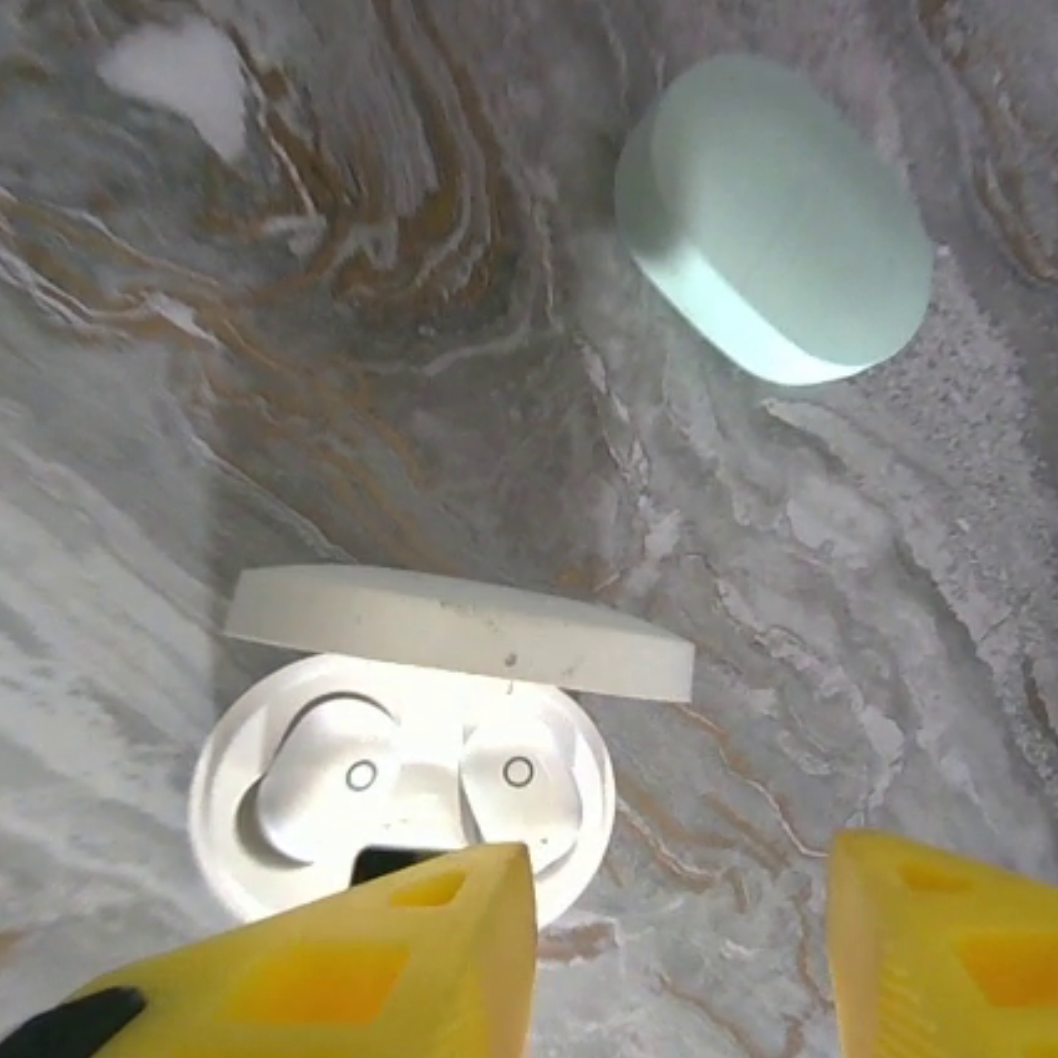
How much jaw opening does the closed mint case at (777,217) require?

around 58 mm

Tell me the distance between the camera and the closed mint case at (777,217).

around 159 mm

